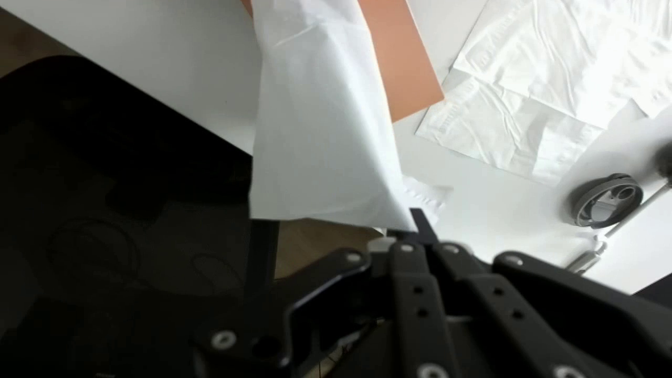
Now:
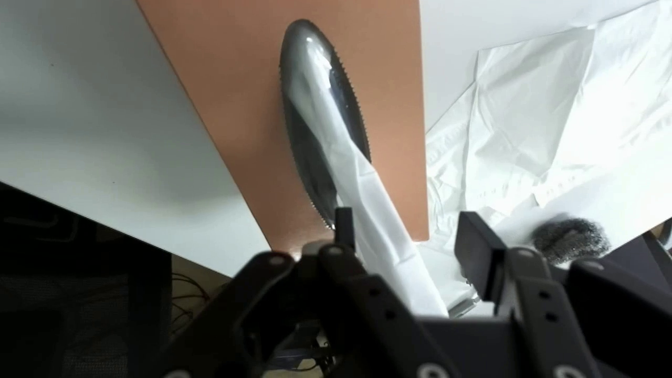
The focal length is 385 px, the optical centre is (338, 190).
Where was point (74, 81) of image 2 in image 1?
[195, 20]
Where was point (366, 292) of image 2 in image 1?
on the gripper
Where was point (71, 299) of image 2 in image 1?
[216, 219]
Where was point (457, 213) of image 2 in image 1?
[534, 127]
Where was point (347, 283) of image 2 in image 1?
on the gripper
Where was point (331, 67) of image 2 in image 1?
out of view
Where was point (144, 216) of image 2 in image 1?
[248, 130]
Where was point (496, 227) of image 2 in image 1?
[591, 148]
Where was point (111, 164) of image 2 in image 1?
[222, 84]
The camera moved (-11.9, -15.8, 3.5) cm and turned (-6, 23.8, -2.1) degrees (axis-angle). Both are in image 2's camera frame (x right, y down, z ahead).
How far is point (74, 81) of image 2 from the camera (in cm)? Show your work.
Same point in image 1: (195, 20)
Lens distortion: small
Without the rotation = (195, 20) rotated by (6, -23.8, 2.1) degrees = (-46, -107)
Shift in y = -107 - 81 = -188 px
Pixels from centre = -107 - 190 = -297 px
Depth = (focal length · move down - pixels from centre · move ahead) / shift = (385 · (-15.8) - (-297) · 3.5) / (-188) = (-6083 - (-1039.5)) / (-188) = -5043.5 / (-188) = 26.8 cm
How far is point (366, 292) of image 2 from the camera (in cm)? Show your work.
Same point in image 1: it moves with the camera, so can't triangulate
Depth ≈ 9.6 cm
